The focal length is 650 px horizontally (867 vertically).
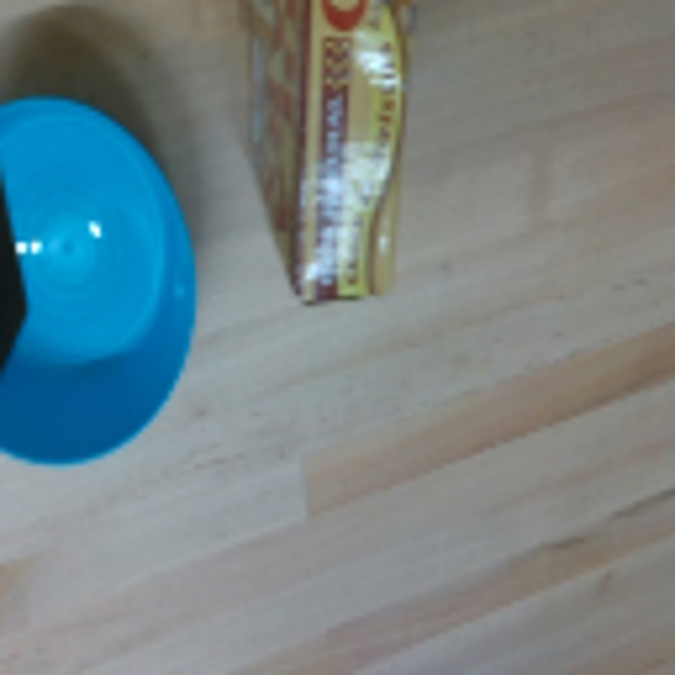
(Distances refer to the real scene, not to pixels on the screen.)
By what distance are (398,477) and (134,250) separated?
0.691 ft

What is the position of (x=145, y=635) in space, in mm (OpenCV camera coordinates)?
(-131, 152, 445)

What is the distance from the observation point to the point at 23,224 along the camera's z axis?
36.9cm

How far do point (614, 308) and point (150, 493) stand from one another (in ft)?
1.075

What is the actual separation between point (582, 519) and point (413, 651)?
0.496 ft

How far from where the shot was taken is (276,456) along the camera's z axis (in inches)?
17.02

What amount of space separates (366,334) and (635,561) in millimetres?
286

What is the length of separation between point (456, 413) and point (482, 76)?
170mm

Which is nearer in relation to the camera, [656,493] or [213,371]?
[213,371]

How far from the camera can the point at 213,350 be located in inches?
15.87

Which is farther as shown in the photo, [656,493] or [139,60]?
[656,493]

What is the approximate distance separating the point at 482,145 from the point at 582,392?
6.50 inches

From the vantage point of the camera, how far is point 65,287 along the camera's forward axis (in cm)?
38.2

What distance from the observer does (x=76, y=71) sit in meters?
0.349

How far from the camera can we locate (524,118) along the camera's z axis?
400 millimetres

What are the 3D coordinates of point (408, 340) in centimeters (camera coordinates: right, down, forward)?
(4.7, 0.2, 43.0)

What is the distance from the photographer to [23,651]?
427 millimetres

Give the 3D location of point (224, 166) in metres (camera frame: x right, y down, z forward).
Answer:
(-0.066, -0.073, 0.375)

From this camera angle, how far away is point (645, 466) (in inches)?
20.01

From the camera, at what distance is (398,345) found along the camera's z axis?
1.411ft
